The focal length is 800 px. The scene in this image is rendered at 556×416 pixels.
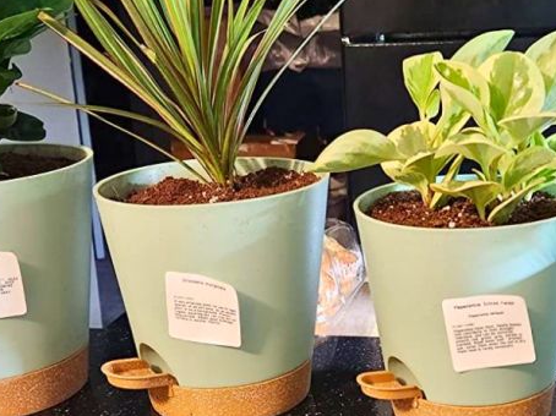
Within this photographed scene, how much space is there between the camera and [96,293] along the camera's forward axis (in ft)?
8.62

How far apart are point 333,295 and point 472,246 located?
19.8 inches

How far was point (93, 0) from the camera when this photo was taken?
0.62m

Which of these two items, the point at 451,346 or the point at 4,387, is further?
the point at 4,387

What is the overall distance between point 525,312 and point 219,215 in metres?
0.23

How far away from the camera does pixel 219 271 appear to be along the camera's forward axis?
0.61 meters

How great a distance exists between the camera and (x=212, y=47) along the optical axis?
62cm

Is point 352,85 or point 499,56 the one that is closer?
point 499,56

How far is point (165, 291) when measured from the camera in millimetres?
628

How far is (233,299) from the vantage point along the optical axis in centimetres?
62

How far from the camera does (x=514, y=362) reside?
579mm

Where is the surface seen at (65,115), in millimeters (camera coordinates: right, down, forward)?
(-662, -293, 2561)

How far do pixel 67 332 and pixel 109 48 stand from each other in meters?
0.26

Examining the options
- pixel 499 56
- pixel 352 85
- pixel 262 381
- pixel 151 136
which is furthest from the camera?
pixel 151 136

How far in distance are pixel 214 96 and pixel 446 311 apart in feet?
0.79

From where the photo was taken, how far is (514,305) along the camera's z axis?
563mm

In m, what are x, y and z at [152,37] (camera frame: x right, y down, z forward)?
(-0.09, -0.13, 0.61)

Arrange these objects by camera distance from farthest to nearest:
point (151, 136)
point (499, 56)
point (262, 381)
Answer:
point (151, 136)
point (262, 381)
point (499, 56)

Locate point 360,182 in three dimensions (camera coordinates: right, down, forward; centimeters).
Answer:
(19, -6, 186)

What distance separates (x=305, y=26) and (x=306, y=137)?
488 millimetres

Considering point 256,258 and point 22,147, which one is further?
point 22,147

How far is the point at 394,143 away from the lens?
0.58 metres

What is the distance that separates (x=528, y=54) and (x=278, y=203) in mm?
214
